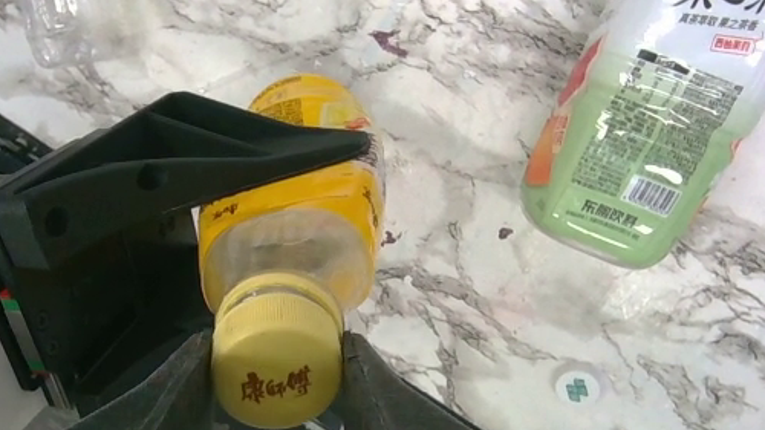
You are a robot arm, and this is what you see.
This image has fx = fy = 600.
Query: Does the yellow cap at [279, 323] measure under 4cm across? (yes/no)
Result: yes
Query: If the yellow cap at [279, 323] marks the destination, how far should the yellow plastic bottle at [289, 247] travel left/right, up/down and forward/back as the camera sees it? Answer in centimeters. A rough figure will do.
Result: left: 0cm, down: 2cm, back: 4cm
